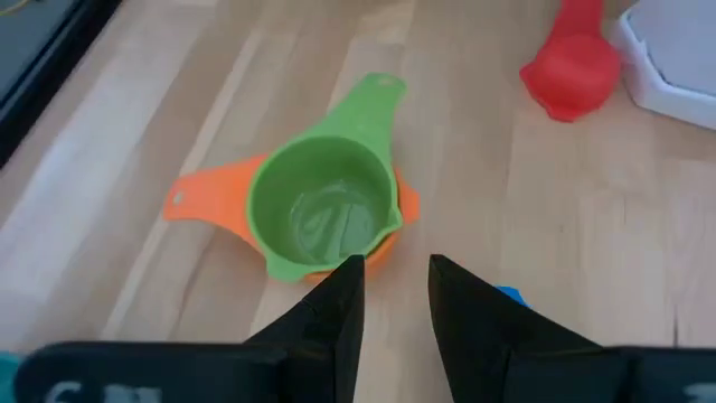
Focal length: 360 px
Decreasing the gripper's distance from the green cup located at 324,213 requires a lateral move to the left.
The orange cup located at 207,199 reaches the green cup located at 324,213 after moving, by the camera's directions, 6.5 cm right, 0.8 cm down and 2.7 cm forward.
